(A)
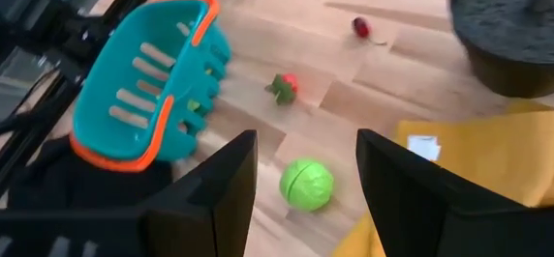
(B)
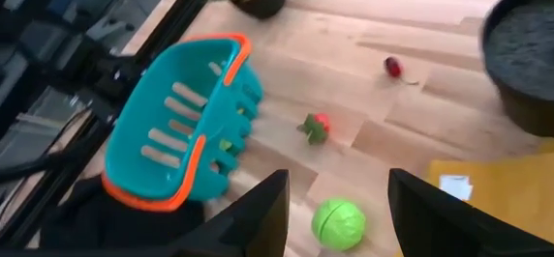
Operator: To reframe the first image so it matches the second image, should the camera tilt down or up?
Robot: Up.
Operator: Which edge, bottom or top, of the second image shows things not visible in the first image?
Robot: Top.
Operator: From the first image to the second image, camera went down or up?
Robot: Up.
